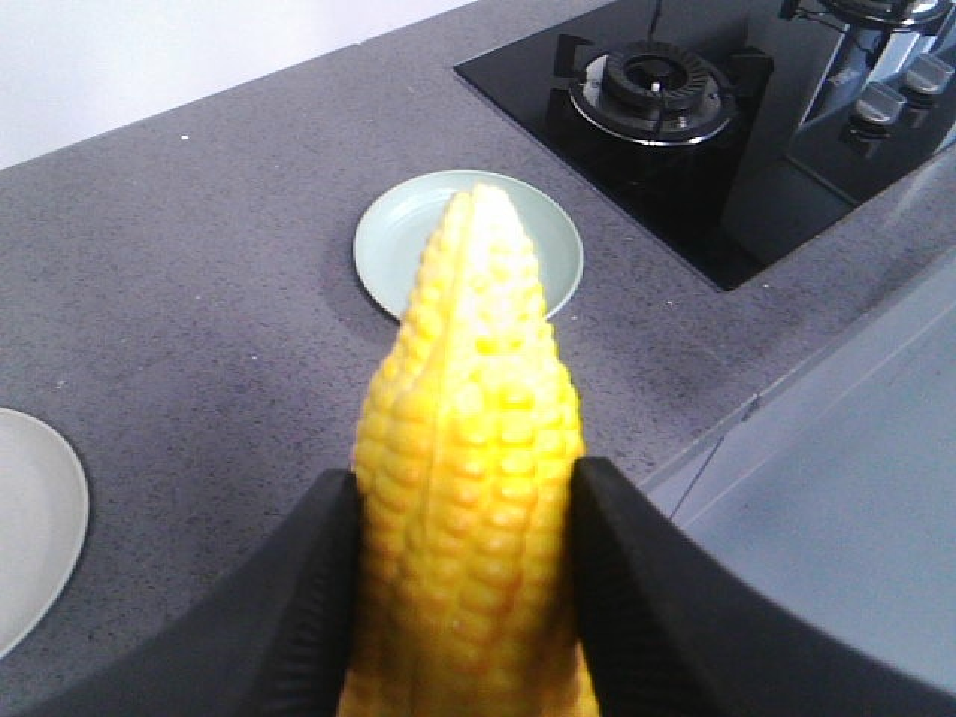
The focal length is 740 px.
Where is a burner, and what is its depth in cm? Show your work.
Pixel: (649, 93)
Edges: (571, 94), (731, 94)
Size in the image = 731 - 571 = 160 px
Physical size ≈ 17.5 cm
Depth = focal length × physical size / size in the image = 740 × 17.5 / 160 = 80.9 cm
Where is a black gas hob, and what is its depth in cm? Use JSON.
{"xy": [738, 123], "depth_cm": 79.8}
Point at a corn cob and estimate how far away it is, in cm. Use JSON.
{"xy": [469, 444], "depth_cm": 10.0}
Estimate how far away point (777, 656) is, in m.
0.067
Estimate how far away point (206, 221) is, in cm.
66.9
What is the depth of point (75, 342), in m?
0.582
